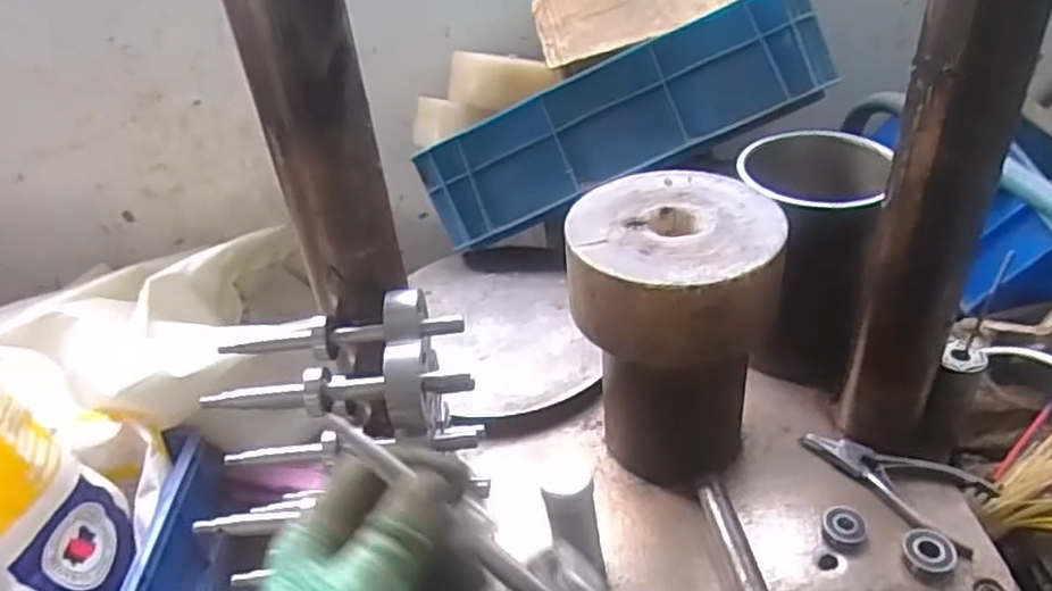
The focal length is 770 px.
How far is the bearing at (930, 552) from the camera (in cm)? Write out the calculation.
Opposite edges: (902, 555), (958, 555)
Physical size parallel to the image plane ≈ 3.9 cm
Size in the image = 958 − 902 = 56 px
Depth = focal length × physical size ÷ size in the image = 770 × 3.9 ÷ 56 = 53.6 cm
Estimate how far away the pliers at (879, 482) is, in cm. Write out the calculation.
Opposite edges: (799, 439), (971, 557)
Physical size parallel to the image plane ≈ 16.4 cm
Size in the image = √((971 − 799)² + (557 − 439)²) = 209 px
Depth = focal length × physical size ÷ size in the image = 770 × 16.4 ÷ 209 = 60.4 cm
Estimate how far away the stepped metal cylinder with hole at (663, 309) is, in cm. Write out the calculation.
Opposite edges: (675, 170), (675, 487)
Physical size parallel to the image plane ≈ 24.1 cm
Size in the image = 487 − 170 = 317 px
Depth = focal length × physical size ÷ size in the image = 770 × 24.1 ÷ 317 = 58.5 cm
